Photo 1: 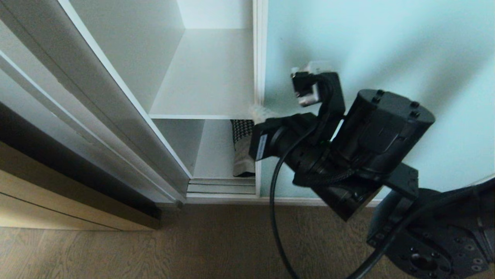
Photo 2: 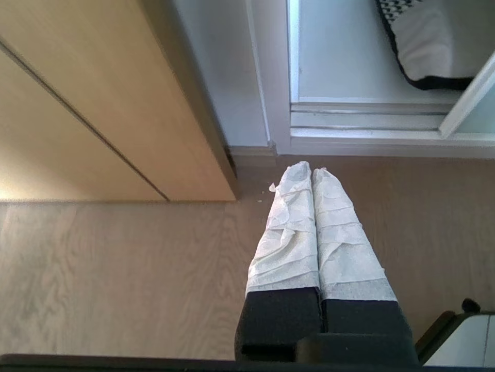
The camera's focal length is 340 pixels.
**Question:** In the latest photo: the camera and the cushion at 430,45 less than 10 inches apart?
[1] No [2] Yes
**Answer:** 1

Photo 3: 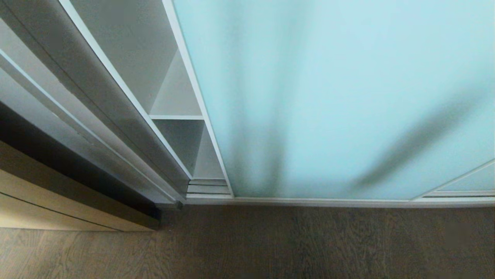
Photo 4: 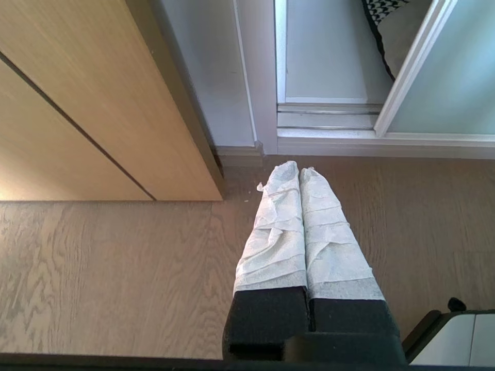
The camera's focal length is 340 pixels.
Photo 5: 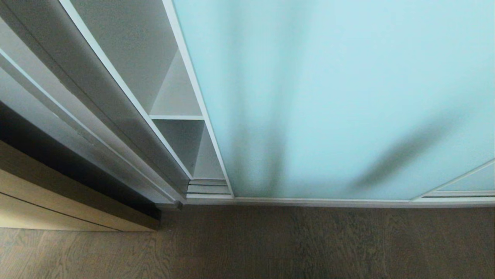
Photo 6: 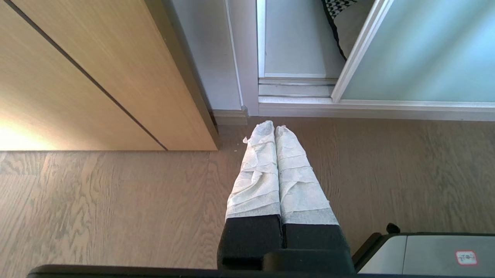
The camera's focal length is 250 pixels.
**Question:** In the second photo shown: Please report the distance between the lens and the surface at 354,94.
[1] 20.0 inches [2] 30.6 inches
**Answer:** 2

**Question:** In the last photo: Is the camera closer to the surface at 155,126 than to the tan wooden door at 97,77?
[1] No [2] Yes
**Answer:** 1

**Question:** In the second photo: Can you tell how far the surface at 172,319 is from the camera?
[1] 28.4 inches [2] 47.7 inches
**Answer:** 1

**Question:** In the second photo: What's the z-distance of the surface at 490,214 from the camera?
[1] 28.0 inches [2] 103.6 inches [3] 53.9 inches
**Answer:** 1

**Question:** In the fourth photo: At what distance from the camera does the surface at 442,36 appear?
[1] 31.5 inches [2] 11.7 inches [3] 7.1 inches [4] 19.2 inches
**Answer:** 4

